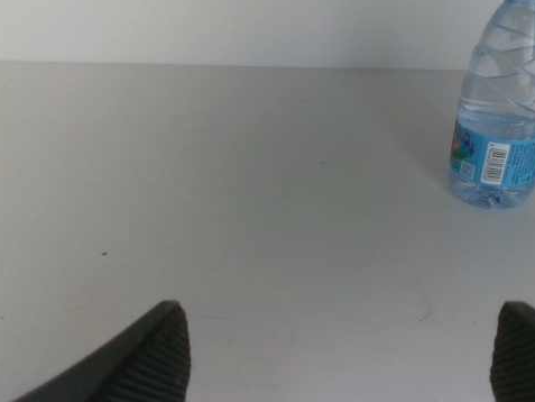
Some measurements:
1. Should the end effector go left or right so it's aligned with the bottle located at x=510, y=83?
right
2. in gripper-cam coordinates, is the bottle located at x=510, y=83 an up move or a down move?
up
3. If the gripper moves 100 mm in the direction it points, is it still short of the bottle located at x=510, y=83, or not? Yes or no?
Yes
